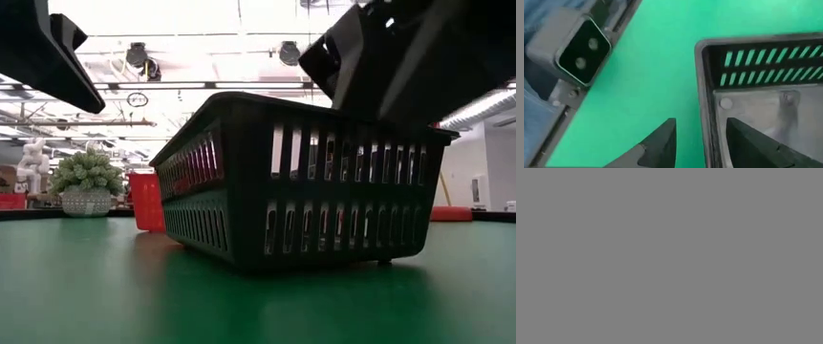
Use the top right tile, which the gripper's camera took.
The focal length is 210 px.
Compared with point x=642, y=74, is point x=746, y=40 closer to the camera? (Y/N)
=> Y
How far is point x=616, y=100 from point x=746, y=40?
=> 118 millimeters
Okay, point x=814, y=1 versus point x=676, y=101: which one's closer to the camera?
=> Point x=676, y=101
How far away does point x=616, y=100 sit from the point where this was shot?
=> 177 millimeters
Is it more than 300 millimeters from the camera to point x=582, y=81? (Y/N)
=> N
